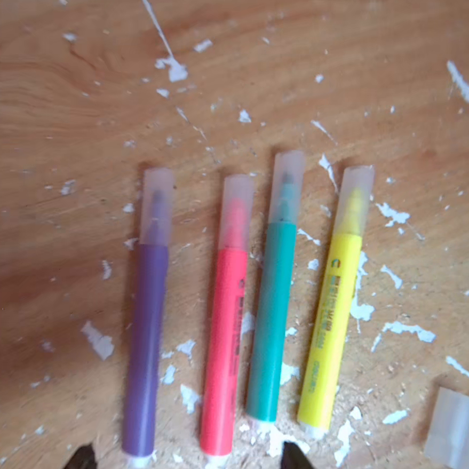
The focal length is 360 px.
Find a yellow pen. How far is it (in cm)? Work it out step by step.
Location: (355, 190)
Edge pixels: (311, 434), (359, 166)
Size in the image = √((359 − 311)² + (434 − 166)²) = 272 px
True size ≈ 13.3 cm
Depth = focal length × true size / size in the image = 360 × 13.3 / 272 = 17.6 cm
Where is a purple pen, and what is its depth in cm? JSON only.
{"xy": [156, 212], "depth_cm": 17.9}
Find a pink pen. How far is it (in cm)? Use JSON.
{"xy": [238, 192], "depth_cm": 18.8}
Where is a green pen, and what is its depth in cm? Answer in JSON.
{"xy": [287, 174], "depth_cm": 18.8}
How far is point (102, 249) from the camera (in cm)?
18.4
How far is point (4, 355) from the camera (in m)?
0.175
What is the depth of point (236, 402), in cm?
18.7
